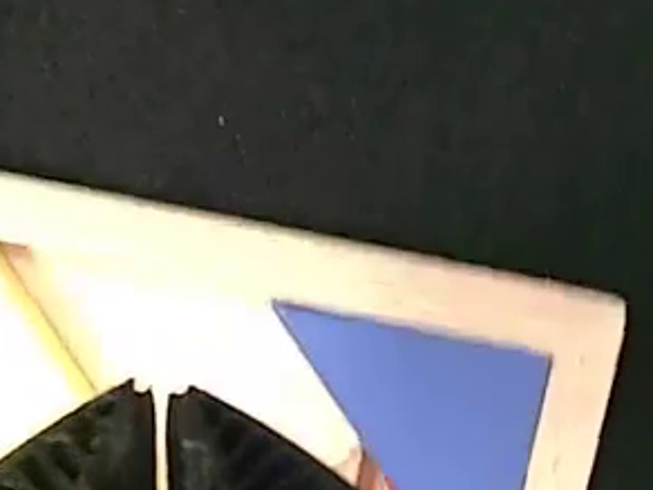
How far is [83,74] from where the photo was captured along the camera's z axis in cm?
17.8

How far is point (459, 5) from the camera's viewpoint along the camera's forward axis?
17.8 cm

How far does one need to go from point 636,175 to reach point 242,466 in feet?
0.319

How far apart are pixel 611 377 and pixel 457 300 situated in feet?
0.093

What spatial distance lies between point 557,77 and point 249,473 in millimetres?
97

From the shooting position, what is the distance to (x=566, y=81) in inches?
7.05

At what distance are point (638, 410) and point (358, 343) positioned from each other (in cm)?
5.0

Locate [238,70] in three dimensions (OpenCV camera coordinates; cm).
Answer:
(-1.5, -3.1, 17.8)

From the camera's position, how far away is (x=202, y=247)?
0.174m

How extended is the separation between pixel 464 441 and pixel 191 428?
6.7 cm

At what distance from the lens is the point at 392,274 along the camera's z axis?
174mm

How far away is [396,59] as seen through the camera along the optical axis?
0.585 feet

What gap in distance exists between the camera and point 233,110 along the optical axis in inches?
7.02

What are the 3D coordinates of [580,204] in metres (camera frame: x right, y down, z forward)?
(0.043, -0.007, 0.180)

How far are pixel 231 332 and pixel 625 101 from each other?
78 mm

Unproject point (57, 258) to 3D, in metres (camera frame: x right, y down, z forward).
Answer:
(-0.048, 0.002, 0.178)

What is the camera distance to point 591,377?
0.572 ft

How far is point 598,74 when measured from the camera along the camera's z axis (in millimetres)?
179
